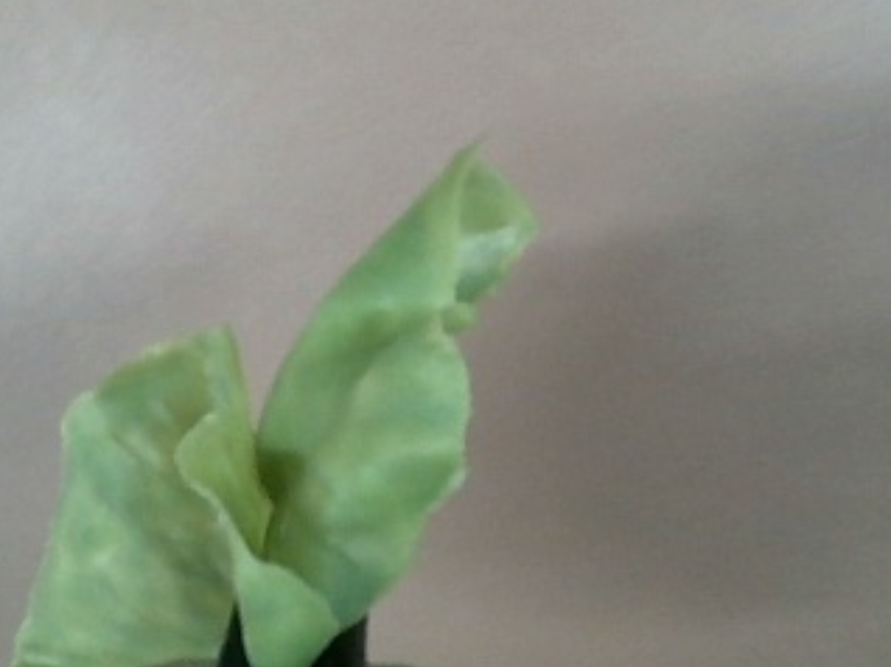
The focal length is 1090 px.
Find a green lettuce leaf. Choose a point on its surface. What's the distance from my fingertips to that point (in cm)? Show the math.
Where the fingertips would meet: at (305, 652), depth ≈ 16.4 cm
Green lettuce leaf: at (281, 497), depth ≈ 14.4 cm
Ahead = object depth - fingertip depth = 14.4 - 16.4 = -2.0 cm
Right of the fingertips ≈ -0.2 cm
Down from the fingertips ≈ -2.8 cm
Total distance = sqrt(ahead^2 + right^2 + down^2) = sqrt((-2.0)^2 + (-0.2)^2 + (-2.8)^2) = 3.4 cm
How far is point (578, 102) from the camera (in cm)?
30.7
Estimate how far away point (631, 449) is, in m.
0.315
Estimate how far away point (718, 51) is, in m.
0.302
